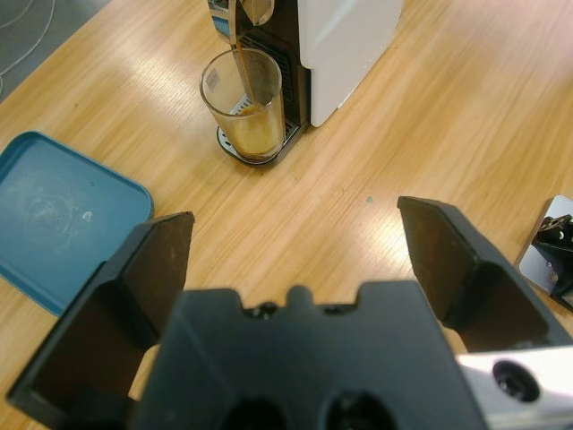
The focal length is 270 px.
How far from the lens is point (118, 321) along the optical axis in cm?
7.5

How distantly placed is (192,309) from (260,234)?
0.258 meters

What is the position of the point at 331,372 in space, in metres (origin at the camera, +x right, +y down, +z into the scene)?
(0.006, 0.022, 0.041)

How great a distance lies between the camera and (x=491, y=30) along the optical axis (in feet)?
1.201

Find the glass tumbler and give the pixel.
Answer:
(244, 106)

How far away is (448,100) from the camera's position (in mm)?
342

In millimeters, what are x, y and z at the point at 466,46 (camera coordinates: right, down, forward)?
(240, -258, 361)

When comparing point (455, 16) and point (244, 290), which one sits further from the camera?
point (455, 16)

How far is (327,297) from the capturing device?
290 millimetres

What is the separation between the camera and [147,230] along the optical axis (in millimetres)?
90

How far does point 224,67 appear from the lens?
0.250m

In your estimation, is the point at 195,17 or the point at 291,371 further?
the point at 195,17

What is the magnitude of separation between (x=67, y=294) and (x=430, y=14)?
1.982 feet

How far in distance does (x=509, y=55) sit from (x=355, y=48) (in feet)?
0.810

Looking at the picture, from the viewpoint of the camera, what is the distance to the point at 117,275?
72 millimetres

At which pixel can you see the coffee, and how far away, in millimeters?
(253,133), 254 millimeters

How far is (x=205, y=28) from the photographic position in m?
0.390

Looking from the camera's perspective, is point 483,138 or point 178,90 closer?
point 483,138

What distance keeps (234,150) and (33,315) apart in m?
0.299
